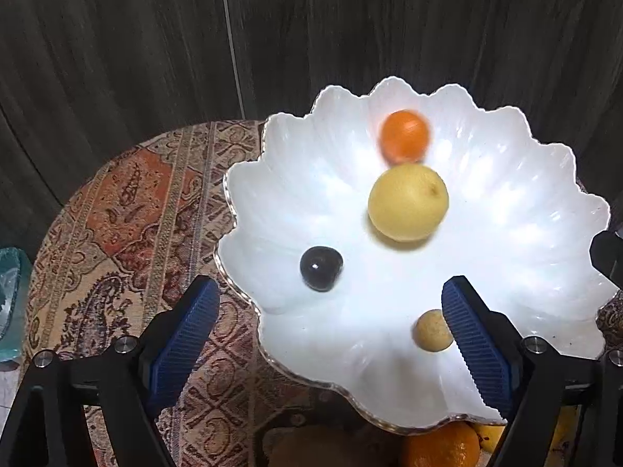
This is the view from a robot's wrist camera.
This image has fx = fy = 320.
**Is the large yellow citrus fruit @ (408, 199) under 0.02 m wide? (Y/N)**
N

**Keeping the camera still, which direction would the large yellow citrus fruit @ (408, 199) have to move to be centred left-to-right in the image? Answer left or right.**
left

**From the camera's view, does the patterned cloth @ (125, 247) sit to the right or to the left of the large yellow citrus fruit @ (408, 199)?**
left

